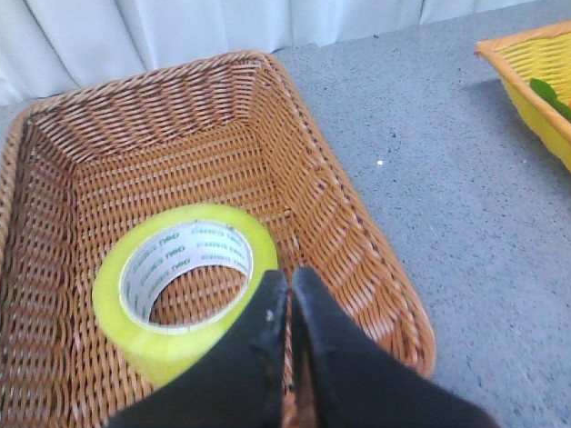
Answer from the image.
Quick one: depth of the surface at (253, 286) in metres? Answer in a sentence. Relative to the camera, the surface at (253, 286) sits at a depth of 0.257 m.
Which is closer to the camera if you compare the surface at (105, 293) and the surface at (34, 222)? Answer in a sentence. Out of the surface at (105, 293) and the surface at (34, 222), closest to the camera is the surface at (105, 293).
depth from camera for the surface at (461, 134)
Report lengths in metres. Tell me briefly. The depth of the surface at (461, 134) is 0.424 m.
how far away is the surface at (68, 43) from the camera in this shot
Report lengths in metres. Answer in a sentence. Along the camera's viewing axis, the surface at (68, 43) is 0.473 m out.
distance camera the surface at (471, 371)
Report lengths in metres. Answer in a sentence. The surface at (471, 371) has a depth from the camera of 0.283 m.
Is the separation between the surface at (500, 61) and the camera under 0.67 m? yes
